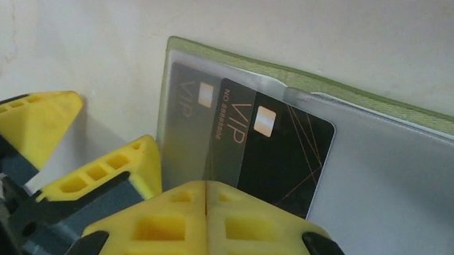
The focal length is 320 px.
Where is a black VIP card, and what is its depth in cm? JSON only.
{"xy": [280, 143], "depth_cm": 13.4}
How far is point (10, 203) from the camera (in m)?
0.177
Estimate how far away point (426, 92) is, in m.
0.102
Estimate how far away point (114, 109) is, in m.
0.224
